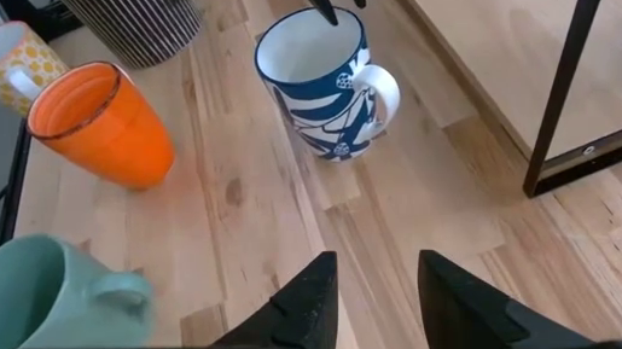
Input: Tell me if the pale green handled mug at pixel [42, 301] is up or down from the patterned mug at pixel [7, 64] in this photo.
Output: down
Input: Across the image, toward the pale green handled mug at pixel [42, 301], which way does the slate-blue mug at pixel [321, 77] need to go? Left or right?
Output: left
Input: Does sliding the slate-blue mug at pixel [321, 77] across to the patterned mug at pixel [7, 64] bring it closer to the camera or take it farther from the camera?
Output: farther
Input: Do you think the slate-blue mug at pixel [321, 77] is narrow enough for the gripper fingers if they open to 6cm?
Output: No.
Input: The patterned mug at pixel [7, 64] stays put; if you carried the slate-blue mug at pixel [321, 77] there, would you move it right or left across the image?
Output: left
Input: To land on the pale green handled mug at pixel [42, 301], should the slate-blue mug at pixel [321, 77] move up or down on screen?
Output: down
